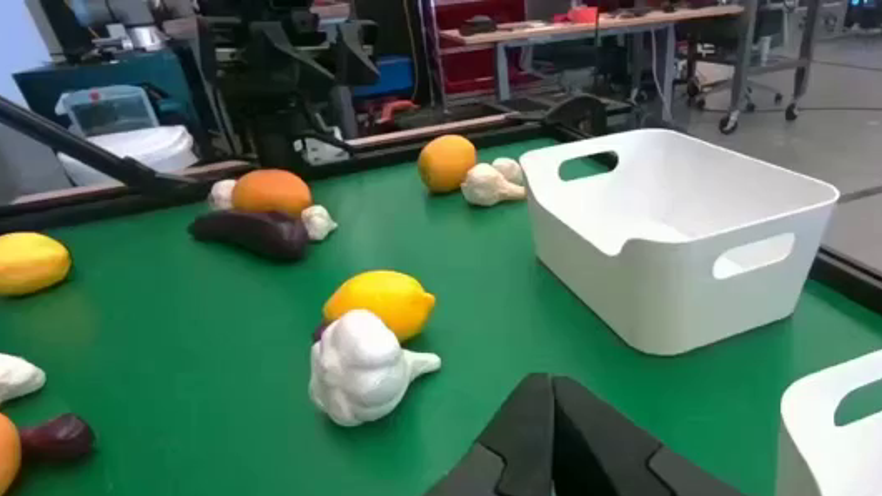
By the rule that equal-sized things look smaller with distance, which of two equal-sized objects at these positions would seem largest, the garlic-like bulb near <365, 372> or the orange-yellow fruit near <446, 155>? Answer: the garlic-like bulb
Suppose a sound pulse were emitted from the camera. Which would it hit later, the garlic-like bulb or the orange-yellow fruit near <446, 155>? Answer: the orange-yellow fruit
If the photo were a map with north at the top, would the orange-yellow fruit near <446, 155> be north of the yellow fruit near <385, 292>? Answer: yes
